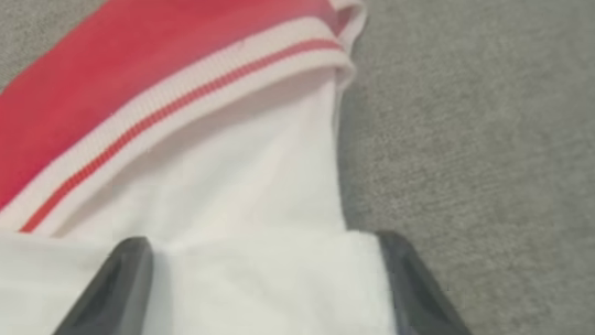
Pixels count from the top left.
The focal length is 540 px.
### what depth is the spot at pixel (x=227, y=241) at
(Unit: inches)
3.9in

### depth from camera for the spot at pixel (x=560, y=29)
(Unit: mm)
121mm

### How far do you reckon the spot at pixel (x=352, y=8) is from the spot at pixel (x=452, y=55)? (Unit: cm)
2.6cm

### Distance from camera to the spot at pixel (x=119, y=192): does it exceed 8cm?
Yes

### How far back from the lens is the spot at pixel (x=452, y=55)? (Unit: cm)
12.3cm

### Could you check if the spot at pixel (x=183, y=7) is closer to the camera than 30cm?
Yes

